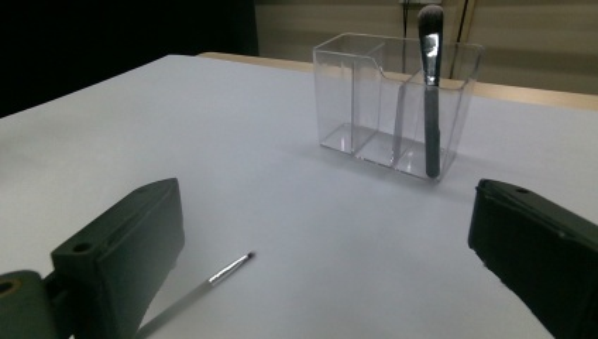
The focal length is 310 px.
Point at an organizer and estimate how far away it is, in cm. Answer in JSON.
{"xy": [370, 88], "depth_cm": 25.0}
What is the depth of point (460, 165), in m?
0.278
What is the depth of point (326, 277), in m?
0.199
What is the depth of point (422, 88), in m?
0.223
